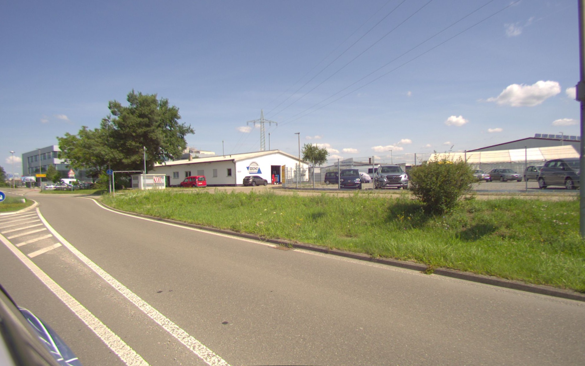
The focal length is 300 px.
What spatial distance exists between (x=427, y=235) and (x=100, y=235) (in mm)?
8767

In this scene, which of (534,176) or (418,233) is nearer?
(418,233)

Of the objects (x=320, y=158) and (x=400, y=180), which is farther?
(x=320, y=158)

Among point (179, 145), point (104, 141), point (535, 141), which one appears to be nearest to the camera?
point (104, 141)

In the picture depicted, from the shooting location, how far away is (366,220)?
810cm

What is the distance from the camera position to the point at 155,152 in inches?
1507

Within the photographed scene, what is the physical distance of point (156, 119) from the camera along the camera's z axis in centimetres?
3386

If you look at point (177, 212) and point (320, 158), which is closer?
point (177, 212)

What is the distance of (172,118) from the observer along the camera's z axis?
144ft

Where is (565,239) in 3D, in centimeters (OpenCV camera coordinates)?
(505, 102, 553)

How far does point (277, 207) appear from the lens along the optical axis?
33.1 feet

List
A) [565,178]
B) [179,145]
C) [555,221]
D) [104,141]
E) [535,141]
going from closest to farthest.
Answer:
[555,221]
[565,178]
[104,141]
[179,145]
[535,141]

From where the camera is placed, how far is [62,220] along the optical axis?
1308 centimetres

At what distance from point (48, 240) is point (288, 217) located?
259 inches

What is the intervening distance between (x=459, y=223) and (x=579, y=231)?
1967 millimetres

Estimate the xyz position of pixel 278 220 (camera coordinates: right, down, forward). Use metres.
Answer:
(-0.25, 1.04, 8.38)

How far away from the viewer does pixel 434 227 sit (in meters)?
6.81

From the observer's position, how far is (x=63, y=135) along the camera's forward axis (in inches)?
1951

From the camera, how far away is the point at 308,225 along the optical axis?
769cm

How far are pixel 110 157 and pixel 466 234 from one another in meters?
34.6

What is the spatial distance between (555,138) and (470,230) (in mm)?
65524

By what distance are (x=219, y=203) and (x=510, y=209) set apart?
9686mm

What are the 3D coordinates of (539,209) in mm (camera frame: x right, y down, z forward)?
(5413, 575, 6533)
